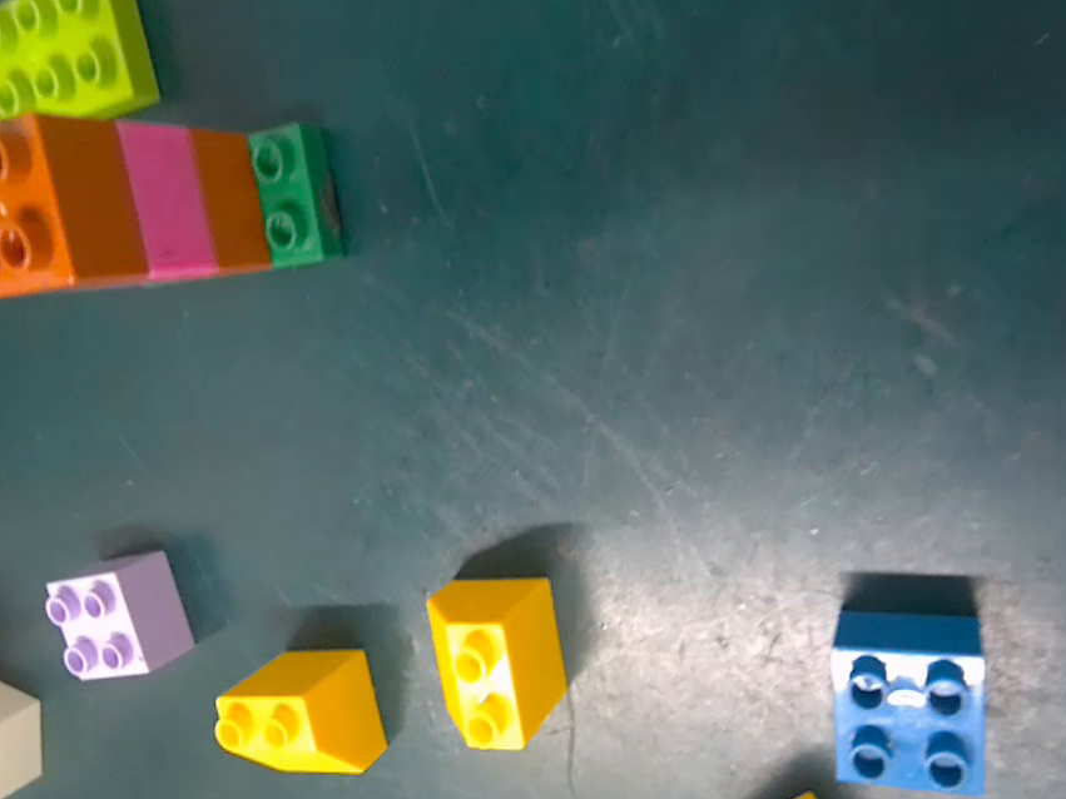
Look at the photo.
Could you tell me whether the lilac brick @ x=117, y=611 would fit into a gap 2.3cm wide? No.
